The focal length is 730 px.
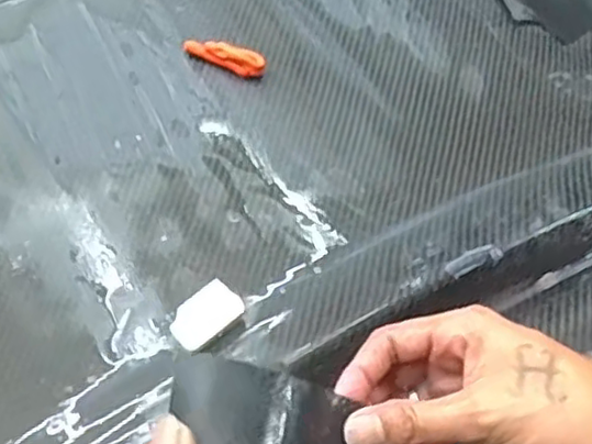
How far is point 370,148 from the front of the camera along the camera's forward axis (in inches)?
22.44

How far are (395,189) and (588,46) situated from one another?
25.1cm

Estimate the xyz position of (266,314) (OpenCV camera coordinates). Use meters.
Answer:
(-0.020, 0.063, 0.495)

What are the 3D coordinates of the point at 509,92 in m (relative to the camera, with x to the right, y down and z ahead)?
(0.177, -0.107, 0.615)

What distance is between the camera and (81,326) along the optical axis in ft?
1.554

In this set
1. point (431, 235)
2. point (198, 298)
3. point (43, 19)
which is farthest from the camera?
point (43, 19)

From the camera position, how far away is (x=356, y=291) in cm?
50.2

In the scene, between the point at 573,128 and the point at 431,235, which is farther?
the point at 573,128

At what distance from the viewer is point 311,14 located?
24.53 inches

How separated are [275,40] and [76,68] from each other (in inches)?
6.42

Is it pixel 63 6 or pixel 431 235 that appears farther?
pixel 63 6

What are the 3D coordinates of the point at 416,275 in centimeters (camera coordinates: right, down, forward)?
(8.3, 3.7, 50.7)

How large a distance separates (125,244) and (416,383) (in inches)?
9.02

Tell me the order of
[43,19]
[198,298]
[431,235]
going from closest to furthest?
[198,298] < [431,235] < [43,19]

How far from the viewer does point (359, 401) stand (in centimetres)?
34.8

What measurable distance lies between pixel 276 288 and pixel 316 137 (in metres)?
0.132

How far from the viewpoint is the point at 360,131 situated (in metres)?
0.577

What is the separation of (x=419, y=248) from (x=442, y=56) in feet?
0.624

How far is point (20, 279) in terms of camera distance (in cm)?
48.3

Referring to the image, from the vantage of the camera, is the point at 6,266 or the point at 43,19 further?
the point at 43,19

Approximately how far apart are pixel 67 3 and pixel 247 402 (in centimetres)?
41.8

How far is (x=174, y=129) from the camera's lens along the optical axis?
550 millimetres

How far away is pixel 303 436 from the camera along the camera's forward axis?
326mm
